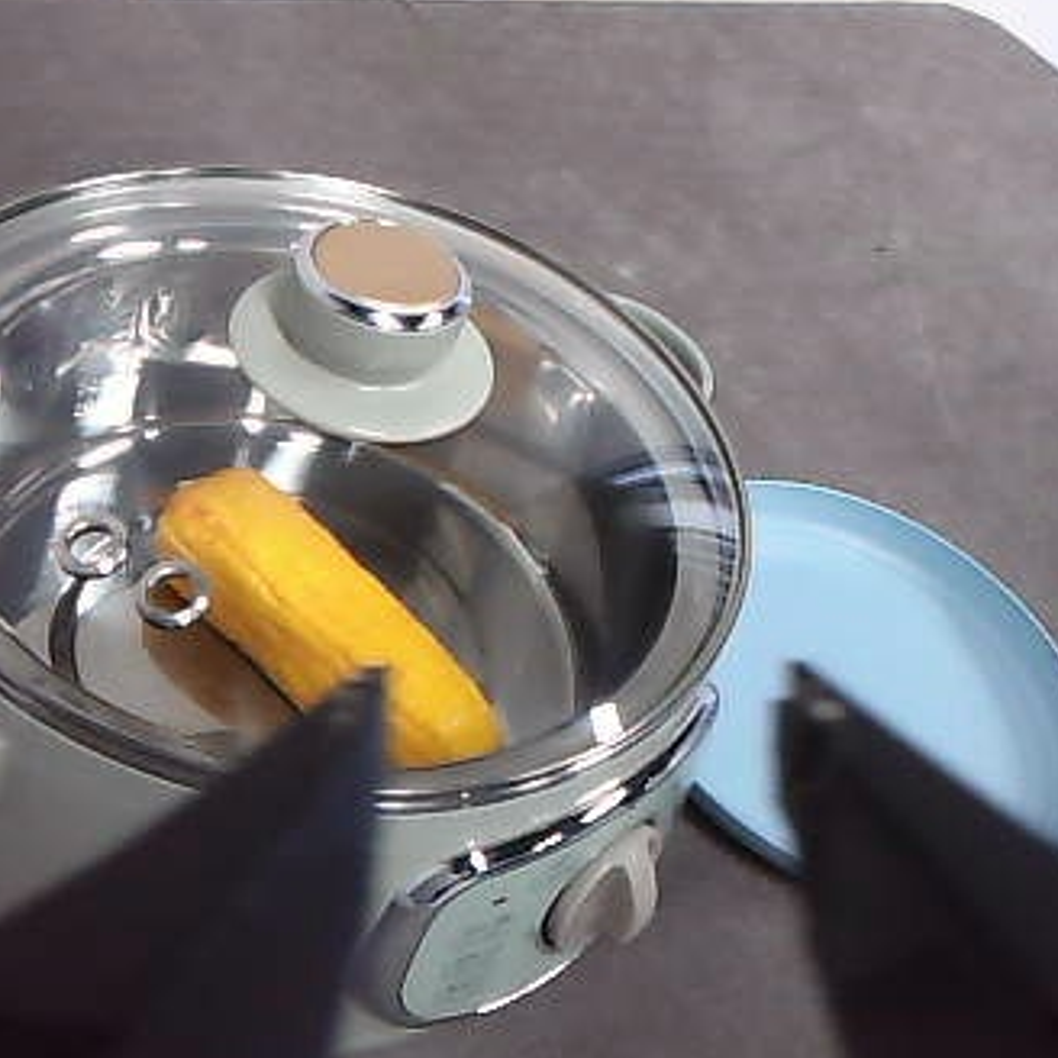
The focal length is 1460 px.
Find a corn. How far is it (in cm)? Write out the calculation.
Pixel: (308, 611)
Opposite edges: (275, 680), (376, 580)
Apparent span = √((376 - 275)² + (680 - 580)²) = 142 px
Physical span ≈ 4.0 cm
Distance from the camera = focal length · physical span / apparent span = 1460 · 4.0 / 142 = 41.1 cm
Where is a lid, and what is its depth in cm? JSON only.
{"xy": [456, 401], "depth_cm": 37.6}
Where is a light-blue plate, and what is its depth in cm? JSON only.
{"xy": [859, 591], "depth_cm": 61.5}
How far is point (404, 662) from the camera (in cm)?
40.8
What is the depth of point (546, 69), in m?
0.900
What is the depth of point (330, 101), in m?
0.795
